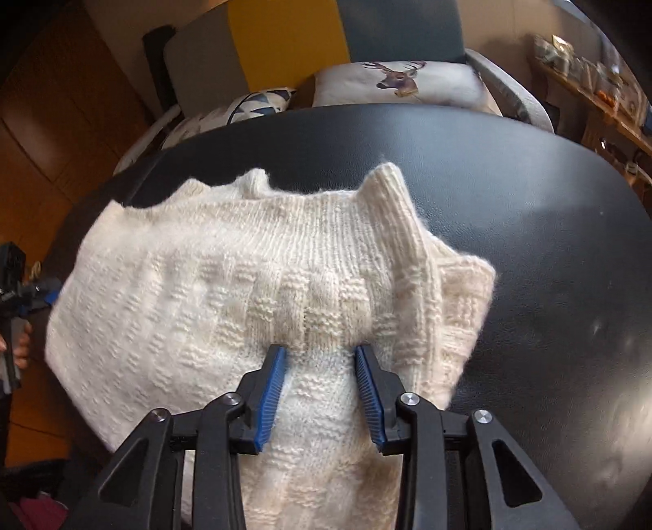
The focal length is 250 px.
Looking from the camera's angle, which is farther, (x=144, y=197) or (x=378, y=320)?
(x=144, y=197)

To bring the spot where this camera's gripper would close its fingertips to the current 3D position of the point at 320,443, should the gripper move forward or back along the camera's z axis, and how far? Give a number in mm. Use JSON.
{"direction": "back", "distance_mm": 30}

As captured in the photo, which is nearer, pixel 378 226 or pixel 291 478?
pixel 291 478

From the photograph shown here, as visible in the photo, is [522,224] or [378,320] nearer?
[378,320]

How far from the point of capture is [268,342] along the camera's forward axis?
125 millimetres

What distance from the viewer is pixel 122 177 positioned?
17.90 inches

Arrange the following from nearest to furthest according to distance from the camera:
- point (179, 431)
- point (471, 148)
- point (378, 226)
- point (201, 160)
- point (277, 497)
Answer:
point (179, 431), point (277, 497), point (378, 226), point (471, 148), point (201, 160)

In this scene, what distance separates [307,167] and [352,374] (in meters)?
0.216

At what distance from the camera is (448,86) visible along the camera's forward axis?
405mm

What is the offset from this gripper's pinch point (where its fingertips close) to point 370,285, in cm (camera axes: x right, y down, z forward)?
(2.5, -3.6, 0.2)

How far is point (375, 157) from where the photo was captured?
229 mm

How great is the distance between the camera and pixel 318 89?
21.37 inches

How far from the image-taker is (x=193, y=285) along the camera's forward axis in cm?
15.0

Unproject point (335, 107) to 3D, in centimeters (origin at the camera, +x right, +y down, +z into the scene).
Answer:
(2.0, -26.6, 30.8)

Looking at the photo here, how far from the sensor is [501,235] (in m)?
0.162

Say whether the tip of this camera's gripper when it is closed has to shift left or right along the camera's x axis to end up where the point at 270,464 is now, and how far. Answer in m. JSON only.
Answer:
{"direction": "left", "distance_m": 0.025}

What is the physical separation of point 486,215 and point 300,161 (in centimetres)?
19.8

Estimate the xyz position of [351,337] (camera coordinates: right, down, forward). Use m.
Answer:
(0.015, 0.026, 0.122)

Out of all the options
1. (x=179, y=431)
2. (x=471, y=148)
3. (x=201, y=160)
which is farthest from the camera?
(x=201, y=160)

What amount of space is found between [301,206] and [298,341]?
0.311ft

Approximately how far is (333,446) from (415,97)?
65.2cm

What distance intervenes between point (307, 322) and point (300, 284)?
0.84 inches

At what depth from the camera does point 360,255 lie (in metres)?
0.141

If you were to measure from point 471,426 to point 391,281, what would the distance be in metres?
0.083

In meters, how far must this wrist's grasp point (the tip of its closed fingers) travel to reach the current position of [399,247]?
0.071

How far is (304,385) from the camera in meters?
0.113

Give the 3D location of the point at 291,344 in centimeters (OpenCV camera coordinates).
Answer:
(-1.5, 3.0, 12.3)
